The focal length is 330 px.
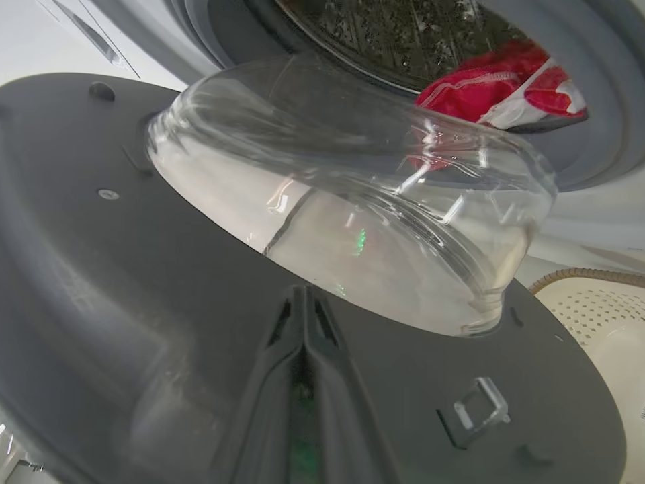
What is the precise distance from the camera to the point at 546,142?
0.979 ft

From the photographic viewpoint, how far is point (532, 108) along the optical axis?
289 mm

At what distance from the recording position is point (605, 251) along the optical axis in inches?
14.34

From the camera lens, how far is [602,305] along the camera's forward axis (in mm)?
406

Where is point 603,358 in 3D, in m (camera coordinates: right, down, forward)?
(0.342, 0.142, 0.424)

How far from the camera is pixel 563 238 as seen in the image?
0.396 meters

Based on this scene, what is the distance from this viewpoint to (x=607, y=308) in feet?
1.331

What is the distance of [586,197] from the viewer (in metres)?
0.293

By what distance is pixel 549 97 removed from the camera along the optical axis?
0.902ft

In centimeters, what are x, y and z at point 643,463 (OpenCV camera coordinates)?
(36.3, 25.1, 38.5)

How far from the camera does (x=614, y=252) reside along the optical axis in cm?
35.4
